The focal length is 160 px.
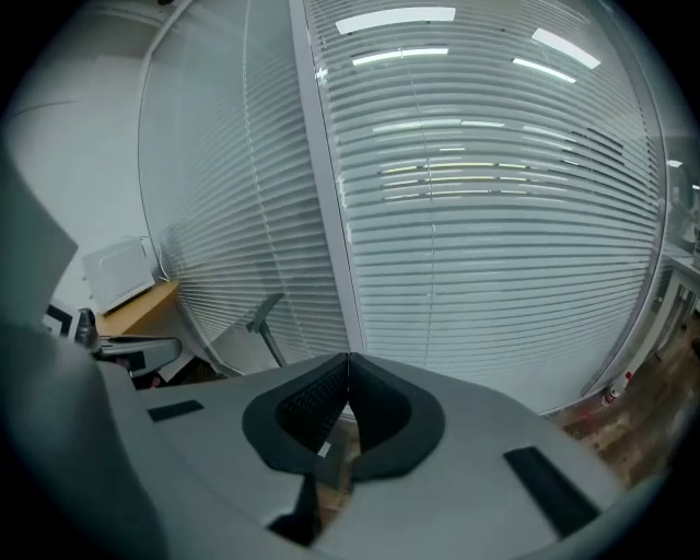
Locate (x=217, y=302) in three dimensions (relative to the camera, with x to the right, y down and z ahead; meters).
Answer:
(-0.515, 0.096, 0.527)

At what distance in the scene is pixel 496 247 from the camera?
0.225m

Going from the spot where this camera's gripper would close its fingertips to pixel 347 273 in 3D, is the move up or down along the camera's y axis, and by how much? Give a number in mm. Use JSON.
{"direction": "up", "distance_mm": 60}

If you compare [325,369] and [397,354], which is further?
[397,354]

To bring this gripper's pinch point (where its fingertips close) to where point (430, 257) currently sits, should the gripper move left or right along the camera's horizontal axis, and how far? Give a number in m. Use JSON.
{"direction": "right", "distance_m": 0.142}

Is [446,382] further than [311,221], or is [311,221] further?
[311,221]

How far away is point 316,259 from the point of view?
0.329 m

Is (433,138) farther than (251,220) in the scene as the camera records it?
No

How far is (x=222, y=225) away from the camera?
1.212 feet

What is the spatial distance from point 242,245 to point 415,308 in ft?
1.427

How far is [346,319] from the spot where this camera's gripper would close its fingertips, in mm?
257

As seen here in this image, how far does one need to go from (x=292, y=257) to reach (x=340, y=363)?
29.5 cm

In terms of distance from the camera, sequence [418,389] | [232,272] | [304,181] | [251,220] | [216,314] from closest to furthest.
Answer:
[418,389] < [304,181] < [251,220] < [232,272] < [216,314]

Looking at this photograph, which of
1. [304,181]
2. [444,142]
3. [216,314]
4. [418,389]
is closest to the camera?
[418,389]

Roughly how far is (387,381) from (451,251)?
10.00 inches

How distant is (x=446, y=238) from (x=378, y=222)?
4.57 inches

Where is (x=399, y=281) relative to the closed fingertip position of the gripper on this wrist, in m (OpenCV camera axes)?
(0.096, -0.045, 0.194)

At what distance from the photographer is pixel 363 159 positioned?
22.9 centimetres

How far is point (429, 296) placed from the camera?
0.297 m

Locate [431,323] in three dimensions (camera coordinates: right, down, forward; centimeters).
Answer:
(16.5, 9.5, 31.7)

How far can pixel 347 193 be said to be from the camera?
0.850 feet

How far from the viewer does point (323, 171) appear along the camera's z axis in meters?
0.249

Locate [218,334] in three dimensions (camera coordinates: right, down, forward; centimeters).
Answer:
(-63.5, 27.0, 63.7)

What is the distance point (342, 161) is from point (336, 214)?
91 millimetres

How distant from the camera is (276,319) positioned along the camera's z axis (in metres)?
0.448

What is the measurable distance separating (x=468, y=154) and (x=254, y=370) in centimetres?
99.7

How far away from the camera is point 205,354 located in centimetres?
80.8
